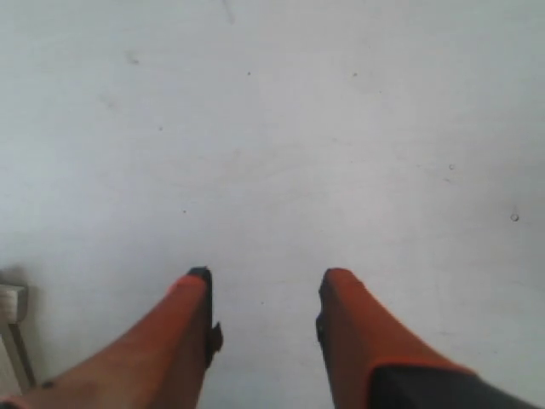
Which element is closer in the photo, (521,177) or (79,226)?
(521,177)

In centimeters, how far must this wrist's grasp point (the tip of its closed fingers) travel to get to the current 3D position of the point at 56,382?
6.4

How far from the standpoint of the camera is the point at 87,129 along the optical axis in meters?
0.224

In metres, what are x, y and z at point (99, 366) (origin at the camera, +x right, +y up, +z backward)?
(-0.028, -0.029, -0.069)

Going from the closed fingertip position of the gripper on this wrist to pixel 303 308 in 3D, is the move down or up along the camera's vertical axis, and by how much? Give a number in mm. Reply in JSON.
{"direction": "down", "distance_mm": 30}

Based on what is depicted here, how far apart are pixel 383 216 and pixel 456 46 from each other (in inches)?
3.48

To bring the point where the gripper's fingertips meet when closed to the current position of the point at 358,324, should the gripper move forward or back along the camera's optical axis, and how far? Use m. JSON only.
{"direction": "back", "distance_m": 0.034}

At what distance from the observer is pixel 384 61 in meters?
0.207

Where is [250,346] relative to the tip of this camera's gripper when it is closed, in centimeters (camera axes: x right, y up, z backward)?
(-1.0, -5.0, -9.5)

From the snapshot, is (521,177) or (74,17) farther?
(74,17)

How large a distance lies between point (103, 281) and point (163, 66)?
0.117 m

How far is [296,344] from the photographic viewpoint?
212mm

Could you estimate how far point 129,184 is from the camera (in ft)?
0.727

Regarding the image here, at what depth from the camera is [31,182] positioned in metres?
0.227

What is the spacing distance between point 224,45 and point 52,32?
3.69 inches

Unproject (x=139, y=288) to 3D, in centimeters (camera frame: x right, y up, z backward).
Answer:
(-6.9, -5.4, -22.1)

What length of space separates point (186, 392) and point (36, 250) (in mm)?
176

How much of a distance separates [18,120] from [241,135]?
4.80 inches

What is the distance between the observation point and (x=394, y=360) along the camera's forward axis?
0.240 ft

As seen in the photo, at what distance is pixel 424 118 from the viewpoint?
0.205 meters

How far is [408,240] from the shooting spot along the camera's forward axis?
20.6cm

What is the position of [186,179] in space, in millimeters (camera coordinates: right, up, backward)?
(-44, 4, -218)

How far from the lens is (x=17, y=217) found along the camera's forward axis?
22.8 centimetres
